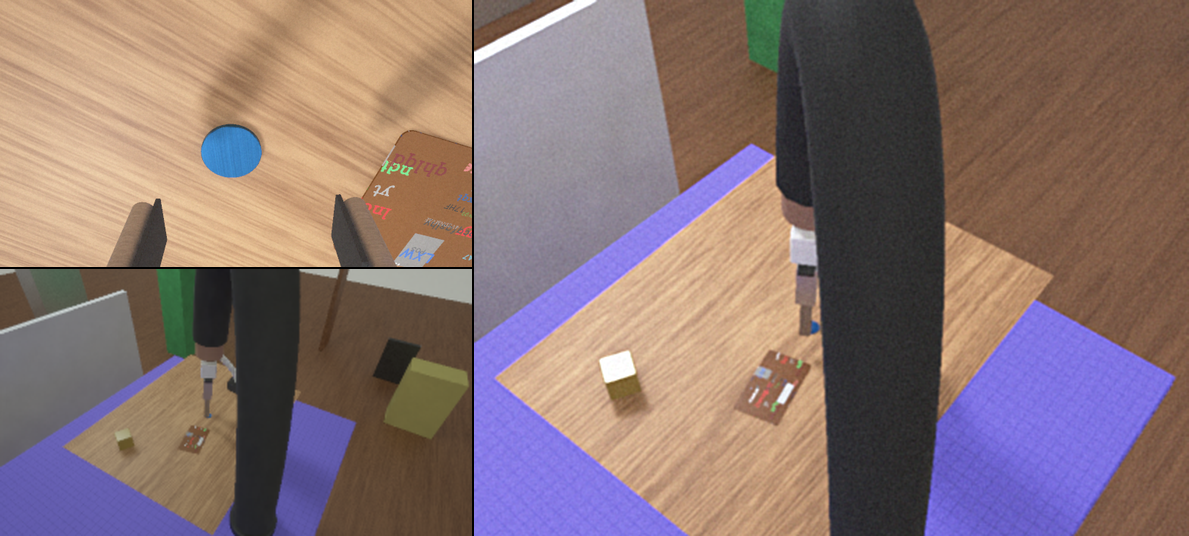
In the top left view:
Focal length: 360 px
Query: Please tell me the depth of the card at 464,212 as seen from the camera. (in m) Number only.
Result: 0.12
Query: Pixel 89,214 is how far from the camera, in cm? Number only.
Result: 13
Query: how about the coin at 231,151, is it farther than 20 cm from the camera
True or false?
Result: False.
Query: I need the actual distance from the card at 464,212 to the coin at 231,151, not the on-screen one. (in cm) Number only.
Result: 8
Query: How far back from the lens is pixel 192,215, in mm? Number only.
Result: 126
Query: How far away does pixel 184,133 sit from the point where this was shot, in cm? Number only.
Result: 11
